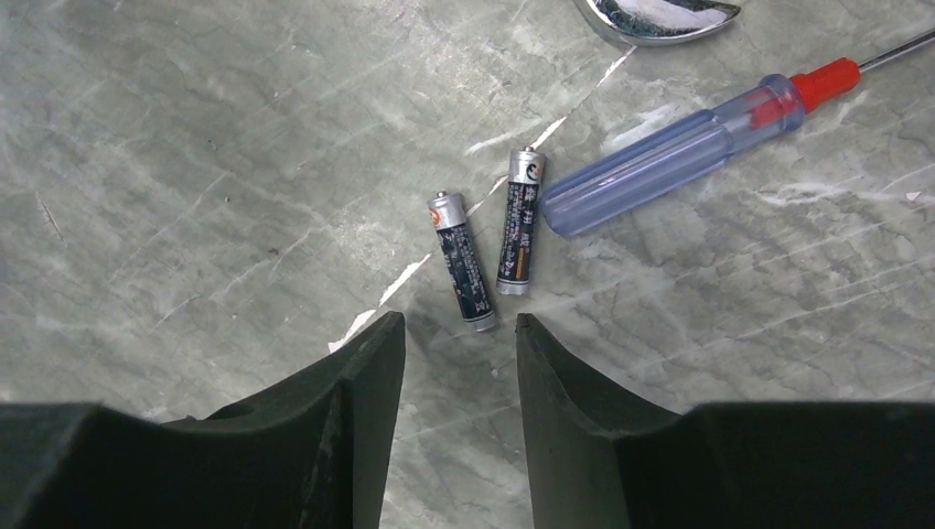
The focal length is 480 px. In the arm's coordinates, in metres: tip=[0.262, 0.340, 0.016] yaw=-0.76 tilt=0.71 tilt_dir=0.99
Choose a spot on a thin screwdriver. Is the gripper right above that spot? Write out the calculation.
Thin screwdriver: at (689, 149)
Where the gripper would land: (461, 316)
Offset right in the image ≈ 0.064 m
Offset up in the image ≈ 0.052 m
Image right, in the arm's axes = (cos(yaw), sin(yaw)) = (cos(-0.76), sin(-0.76)) = (0.725, -0.689)
Image up, in the arm's axes = (-sin(yaw), cos(yaw)) = (0.689, 0.725)
Move = offset right × image right + offset up × image up = 0.064 × (0.725, -0.689) + 0.052 × (0.689, 0.725) = (0.082, -0.006) m
New position = tip + move = (0.262, 0.340) + (0.082, -0.006) = (0.344, 0.334) m
Length of the move = √(0.082² + (-0.006)²) = 0.082 m
Lined up (within 0.02 m)? 0.082 ≥ 0.02, so no
